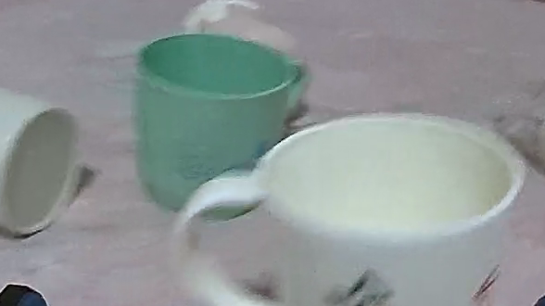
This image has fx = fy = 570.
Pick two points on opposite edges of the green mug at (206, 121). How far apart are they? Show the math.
True size ≈ 8.3 cm
Endpoints: (135, 121), (286, 121)
Apparent size = 286 - 135 = 151 px
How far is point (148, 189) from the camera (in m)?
0.335
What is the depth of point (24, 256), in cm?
27.1
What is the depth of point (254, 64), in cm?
35.6
